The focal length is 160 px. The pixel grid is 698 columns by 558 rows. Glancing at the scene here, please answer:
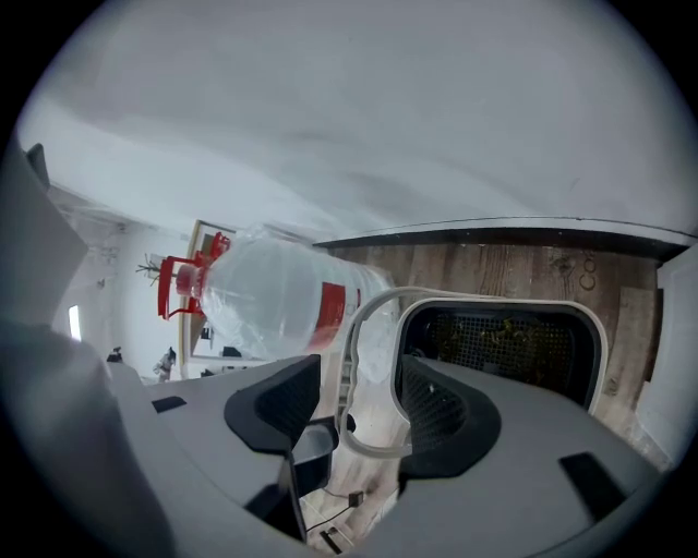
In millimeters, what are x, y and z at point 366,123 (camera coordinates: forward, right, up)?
(130, 13, 151)

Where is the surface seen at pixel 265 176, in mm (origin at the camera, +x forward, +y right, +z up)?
(270, -172, 192)

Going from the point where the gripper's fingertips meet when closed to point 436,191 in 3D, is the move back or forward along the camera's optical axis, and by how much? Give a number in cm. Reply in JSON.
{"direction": "forward", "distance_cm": 10.6}

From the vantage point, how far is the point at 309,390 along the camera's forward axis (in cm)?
7.9

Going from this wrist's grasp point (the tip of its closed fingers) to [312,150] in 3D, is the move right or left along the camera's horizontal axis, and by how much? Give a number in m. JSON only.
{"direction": "left", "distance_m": 0.050}

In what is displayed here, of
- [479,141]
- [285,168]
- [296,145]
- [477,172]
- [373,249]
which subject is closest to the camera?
[479,141]

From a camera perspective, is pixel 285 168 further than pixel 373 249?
No

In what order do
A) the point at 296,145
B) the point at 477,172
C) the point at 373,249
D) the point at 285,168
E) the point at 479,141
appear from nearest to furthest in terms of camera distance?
the point at 479,141, the point at 477,172, the point at 296,145, the point at 285,168, the point at 373,249

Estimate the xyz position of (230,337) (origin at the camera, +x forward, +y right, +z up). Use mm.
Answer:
(244, -221, -112)

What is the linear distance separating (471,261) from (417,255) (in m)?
0.146

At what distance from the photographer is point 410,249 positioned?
455mm

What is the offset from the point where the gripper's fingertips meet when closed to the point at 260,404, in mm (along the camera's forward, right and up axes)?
(-58, -29, 3)

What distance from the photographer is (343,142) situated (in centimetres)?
16.5

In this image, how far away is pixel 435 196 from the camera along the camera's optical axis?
226 mm

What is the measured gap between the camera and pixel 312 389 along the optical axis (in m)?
0.082

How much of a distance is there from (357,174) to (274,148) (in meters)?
0.129

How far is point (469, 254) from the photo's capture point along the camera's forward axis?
1.081 ft

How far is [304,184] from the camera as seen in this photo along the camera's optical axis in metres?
0.286

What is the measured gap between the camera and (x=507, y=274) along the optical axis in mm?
264

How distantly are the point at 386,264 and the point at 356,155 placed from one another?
0.366m

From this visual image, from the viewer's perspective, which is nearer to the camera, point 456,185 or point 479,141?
point 479,141

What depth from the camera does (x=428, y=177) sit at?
189 millimetres

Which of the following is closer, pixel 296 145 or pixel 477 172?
pixel 477 172

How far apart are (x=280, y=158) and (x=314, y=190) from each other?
0.317 ft

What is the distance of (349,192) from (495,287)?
35.1 centimetres

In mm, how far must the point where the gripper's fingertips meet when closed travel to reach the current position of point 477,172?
231

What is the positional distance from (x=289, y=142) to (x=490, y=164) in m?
0.242
